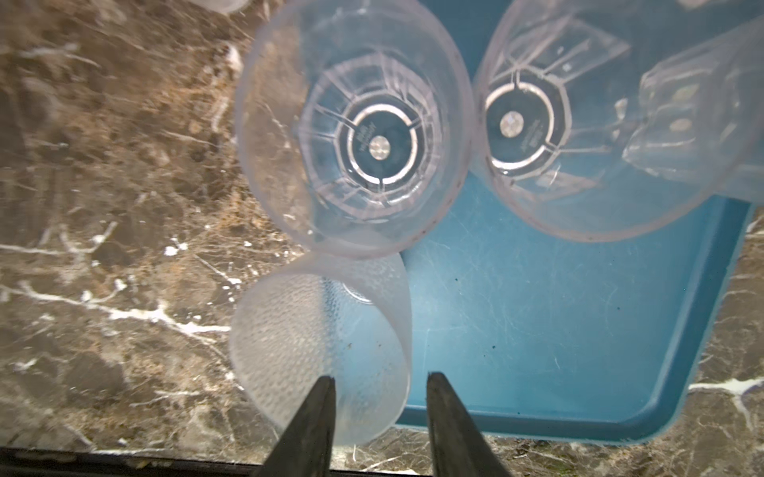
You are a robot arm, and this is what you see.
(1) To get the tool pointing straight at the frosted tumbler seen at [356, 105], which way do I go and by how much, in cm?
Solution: 1.6 to the left / 8.2 up
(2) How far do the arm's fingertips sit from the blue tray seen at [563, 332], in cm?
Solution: 17.1
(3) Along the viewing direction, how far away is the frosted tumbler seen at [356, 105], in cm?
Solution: 16.7
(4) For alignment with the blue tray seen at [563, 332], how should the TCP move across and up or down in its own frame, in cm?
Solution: 13.5 to the right / 6.0 down
